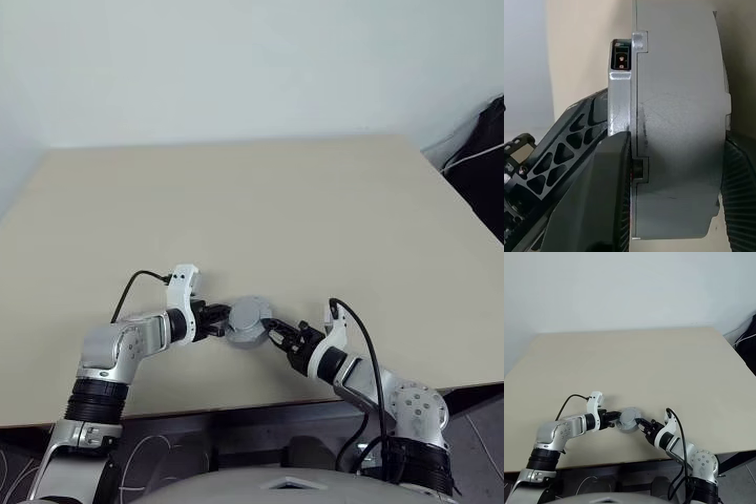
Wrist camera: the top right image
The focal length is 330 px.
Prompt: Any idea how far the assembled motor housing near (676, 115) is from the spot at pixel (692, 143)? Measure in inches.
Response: Approximately 0.3 inches.

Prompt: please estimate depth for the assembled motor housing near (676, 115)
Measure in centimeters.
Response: The depth is 8.8 centimeters.

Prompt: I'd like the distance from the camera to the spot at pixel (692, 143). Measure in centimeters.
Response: That's 8.9 centimeters.

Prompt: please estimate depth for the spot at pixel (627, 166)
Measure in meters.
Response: Looks like 0.077 meters.

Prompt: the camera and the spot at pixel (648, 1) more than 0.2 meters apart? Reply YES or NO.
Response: NO.

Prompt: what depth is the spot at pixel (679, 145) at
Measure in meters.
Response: That's 0.089 meters.

